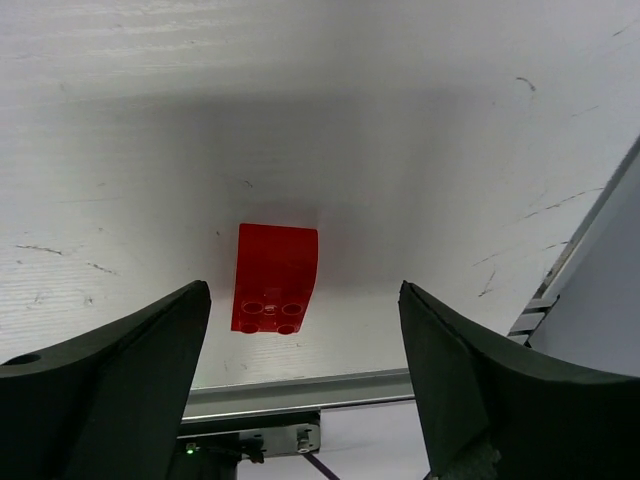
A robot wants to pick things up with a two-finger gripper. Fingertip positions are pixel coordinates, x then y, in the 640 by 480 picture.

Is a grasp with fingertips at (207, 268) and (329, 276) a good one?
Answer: Yes

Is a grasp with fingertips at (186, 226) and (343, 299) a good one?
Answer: Yes

